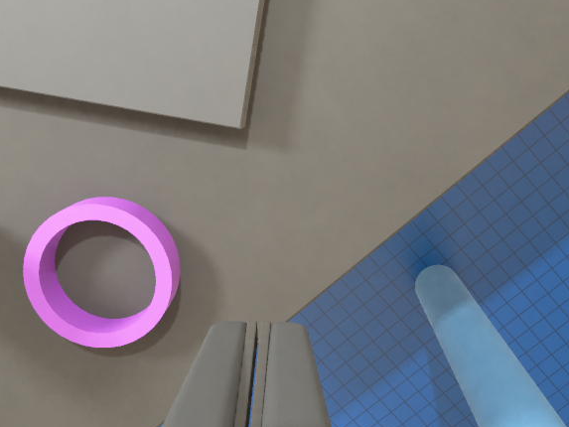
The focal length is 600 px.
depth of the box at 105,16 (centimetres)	35.1
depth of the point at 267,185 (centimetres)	39.2
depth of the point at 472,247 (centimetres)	120.2
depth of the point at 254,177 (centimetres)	39.2
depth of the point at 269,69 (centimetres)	37.6
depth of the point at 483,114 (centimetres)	37.5
